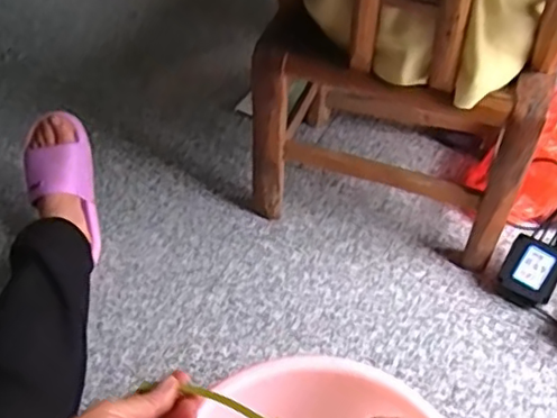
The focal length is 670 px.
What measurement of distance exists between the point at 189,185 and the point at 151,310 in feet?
0.814

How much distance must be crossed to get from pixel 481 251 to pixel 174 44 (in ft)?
2.718

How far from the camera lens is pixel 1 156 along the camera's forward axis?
115.7 cm

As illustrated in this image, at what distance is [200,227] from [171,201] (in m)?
0.075

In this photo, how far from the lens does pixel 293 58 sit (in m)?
0.841

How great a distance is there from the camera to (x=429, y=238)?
3.368 ft

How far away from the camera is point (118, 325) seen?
91.9 cm

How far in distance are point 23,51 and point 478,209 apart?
0.973m

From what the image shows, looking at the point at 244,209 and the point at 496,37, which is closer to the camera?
the point at 496,37

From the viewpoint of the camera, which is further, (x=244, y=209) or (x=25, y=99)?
(x=25, y=99)

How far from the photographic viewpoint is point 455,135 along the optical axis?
114.6cm

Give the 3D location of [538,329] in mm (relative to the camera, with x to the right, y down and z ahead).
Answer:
(356, 165, 911)

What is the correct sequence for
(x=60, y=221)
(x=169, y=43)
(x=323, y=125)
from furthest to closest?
(x=169, y=43) > (x=323, y=125) > (x=60, y=221)

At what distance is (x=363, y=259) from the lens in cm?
100.0

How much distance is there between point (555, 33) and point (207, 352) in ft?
1.877

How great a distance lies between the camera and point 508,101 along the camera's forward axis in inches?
30.44

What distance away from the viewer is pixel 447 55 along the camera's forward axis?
0.723m

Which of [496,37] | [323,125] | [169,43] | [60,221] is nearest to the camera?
[496,37]

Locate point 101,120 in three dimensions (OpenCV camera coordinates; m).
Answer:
(-0.319, -0.159, 1.224)

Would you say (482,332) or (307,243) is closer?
(482,332)

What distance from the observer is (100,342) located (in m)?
0.900

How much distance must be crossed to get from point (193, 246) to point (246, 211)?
0.346 ft

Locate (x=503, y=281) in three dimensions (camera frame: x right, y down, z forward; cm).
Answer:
(31.4, 10.1, 92.9)
